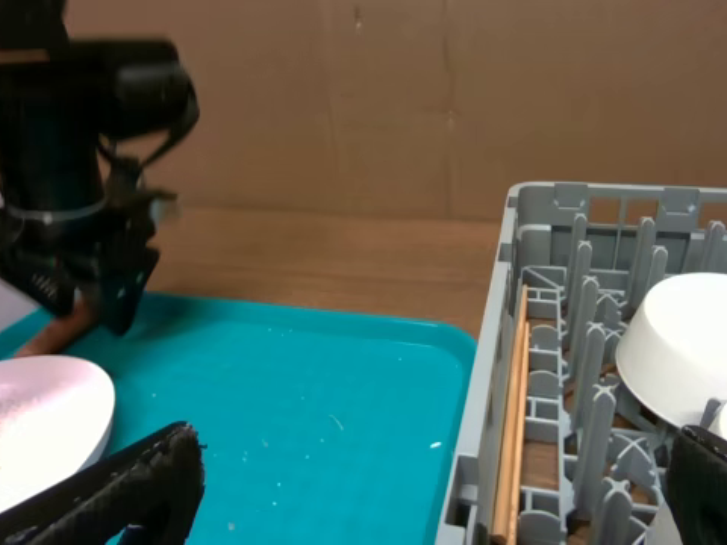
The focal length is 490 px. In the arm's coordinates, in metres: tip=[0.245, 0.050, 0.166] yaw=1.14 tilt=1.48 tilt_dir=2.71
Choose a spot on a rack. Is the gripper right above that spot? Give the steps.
Rack: pixel (561, 205)
Where the gripper would land: below the image
Gap right in the image ≈ 0.111 m
Gap up in the image ≈ 0.355 m
Image right, in the arm's axes = (cos(yaw), sin(yaw)) = (cos(1.14), sin(1.14)) = (0.418, 0.909)
Image up, in the arm's axes = (-sin(yaw), cos(yaw)) = (-0.909, 0.418)
Move = gap right · image right + gap up · image up = 0.111 · (0.418, 0.909) + 0.355 · (-0.909, 0.418) = (-0.276, 0.249) m
Goal = tip + move = (0.245, 0.050) + (-0.276, 0.249) = (-0.031, 0.299) m
Distance to move = √((-0.276)² + 0.249²) = 0.372 m
Lined up (within 0.02 m)? 0.372 ≥ 0.02, so no
